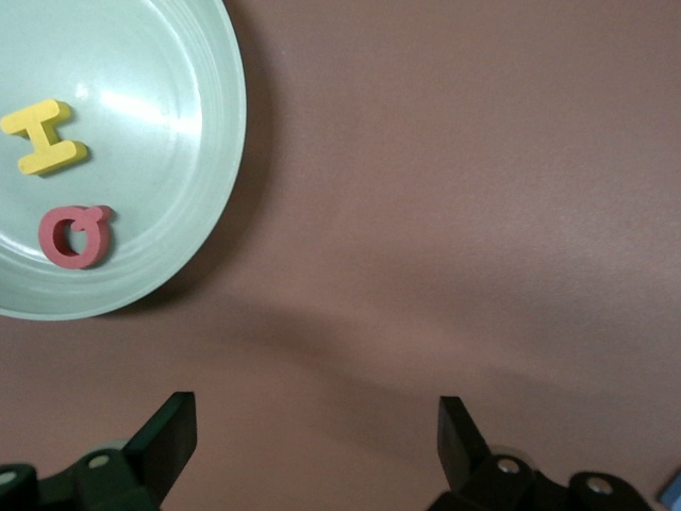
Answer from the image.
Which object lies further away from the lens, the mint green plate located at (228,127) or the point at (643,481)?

the point at (643,481)

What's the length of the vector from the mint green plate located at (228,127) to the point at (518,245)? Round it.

around 15 cm

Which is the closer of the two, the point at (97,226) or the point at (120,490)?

the point at (120,490)

